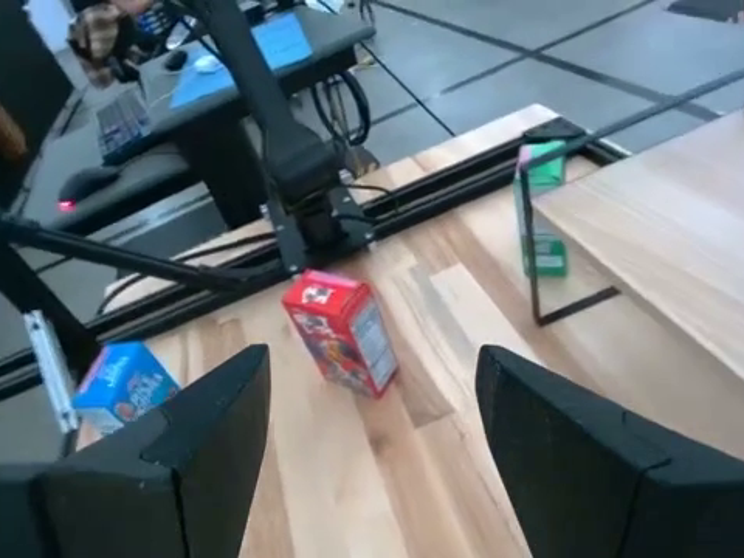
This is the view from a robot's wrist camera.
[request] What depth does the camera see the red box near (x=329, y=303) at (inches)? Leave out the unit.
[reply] 17.2
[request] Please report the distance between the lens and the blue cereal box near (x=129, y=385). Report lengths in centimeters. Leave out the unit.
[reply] 46.5
